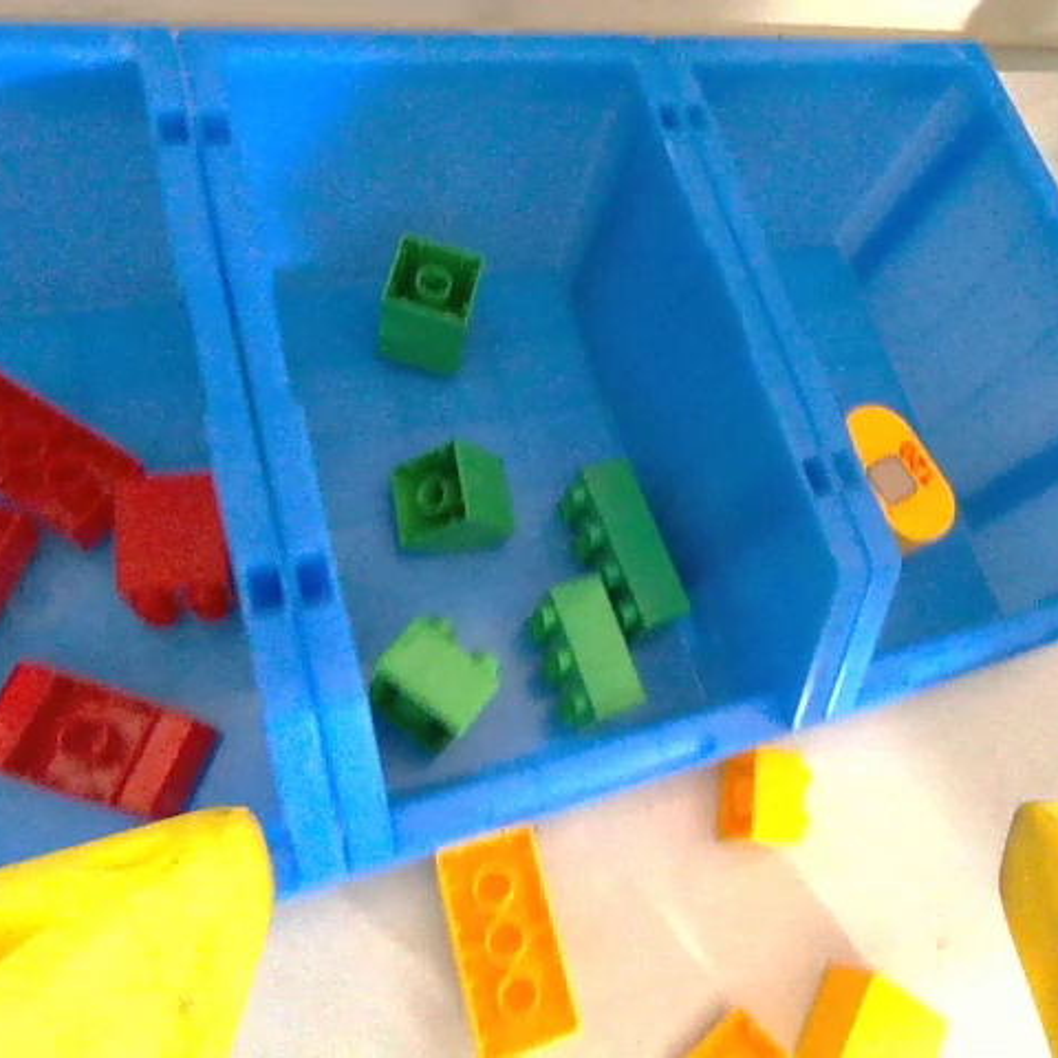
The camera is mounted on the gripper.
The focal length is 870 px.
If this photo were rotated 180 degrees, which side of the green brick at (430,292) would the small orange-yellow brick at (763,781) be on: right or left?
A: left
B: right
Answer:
A
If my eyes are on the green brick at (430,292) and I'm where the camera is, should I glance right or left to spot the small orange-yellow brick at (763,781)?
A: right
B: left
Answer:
A
